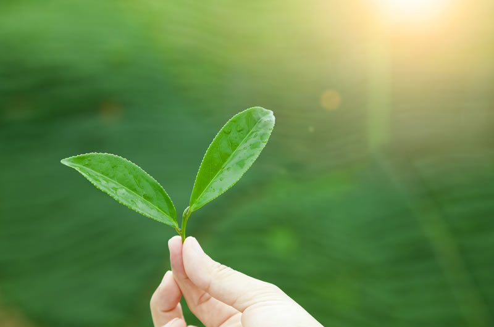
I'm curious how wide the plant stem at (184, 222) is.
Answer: 0.3 cm.
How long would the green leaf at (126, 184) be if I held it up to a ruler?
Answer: 6.4 cm.
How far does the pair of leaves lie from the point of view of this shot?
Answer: 27.7 cm.
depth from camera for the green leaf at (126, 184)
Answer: 27.2 cm.
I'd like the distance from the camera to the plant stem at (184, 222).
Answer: 28.3 cm.
